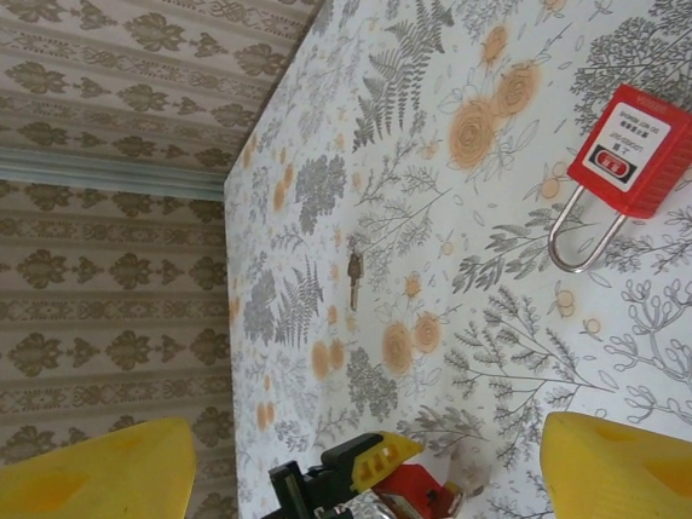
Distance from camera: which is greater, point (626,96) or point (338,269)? point (338,269)
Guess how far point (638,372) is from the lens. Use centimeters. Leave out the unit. 20.7
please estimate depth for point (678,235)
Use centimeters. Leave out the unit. 19.4
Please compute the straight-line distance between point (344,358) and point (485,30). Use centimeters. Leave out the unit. 30.2
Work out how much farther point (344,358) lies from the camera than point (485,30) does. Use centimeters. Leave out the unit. 15.4
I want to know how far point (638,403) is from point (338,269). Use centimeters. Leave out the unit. 30.5
